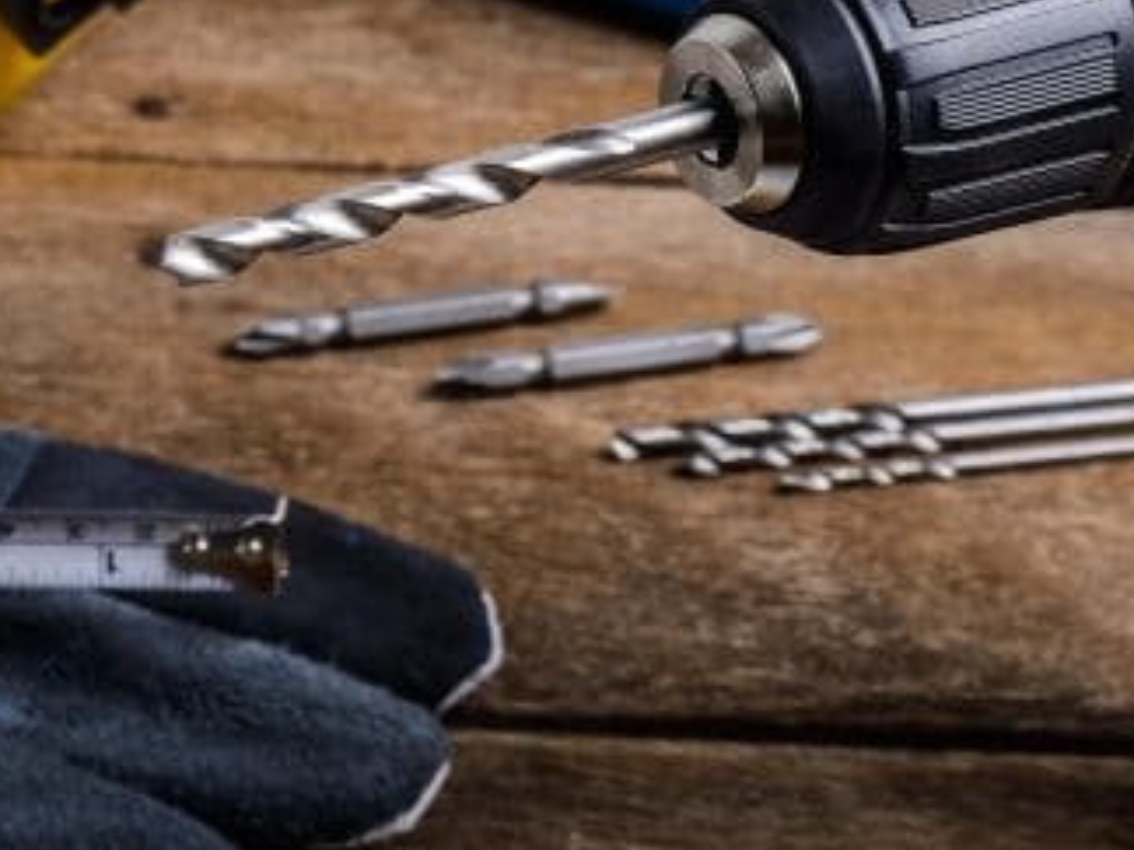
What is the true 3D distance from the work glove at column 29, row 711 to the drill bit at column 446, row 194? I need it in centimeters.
Approximately 15.0 cm.
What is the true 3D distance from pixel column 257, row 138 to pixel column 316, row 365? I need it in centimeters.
Approximately 7.4 cm.
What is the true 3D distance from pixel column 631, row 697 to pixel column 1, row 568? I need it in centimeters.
Approximately 9.9 cm.
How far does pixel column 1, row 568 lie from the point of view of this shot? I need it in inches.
Roughly 33.6 in.
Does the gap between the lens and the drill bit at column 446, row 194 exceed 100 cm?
no
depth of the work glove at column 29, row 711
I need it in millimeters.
Roughly 863 mm.
